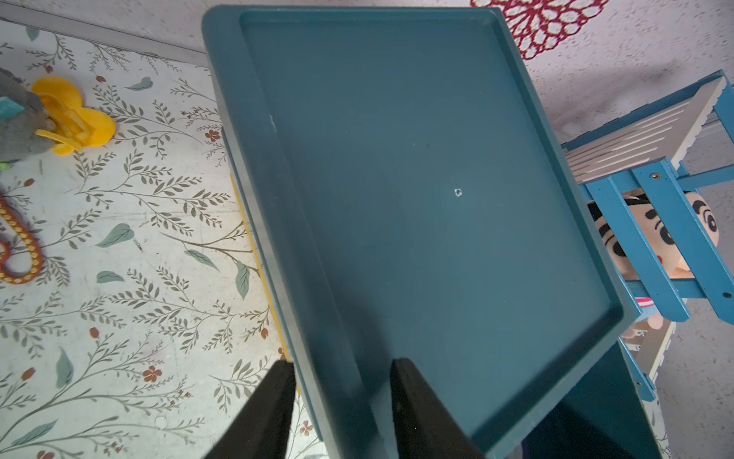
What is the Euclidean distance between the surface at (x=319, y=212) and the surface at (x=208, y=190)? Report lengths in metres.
That's roughly 0.252m.
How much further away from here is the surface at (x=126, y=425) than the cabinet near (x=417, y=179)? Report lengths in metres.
The surface at (x=126, y=425) is 0.113m farther back.
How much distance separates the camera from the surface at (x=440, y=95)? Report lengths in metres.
Close to 0.138m.
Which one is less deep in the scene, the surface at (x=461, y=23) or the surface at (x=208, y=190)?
The surface at (x=461, y=23) is closer to the camera.
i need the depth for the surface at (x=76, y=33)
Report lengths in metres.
0.288m, roughly.
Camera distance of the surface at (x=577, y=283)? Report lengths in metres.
Looks like 0.145m.
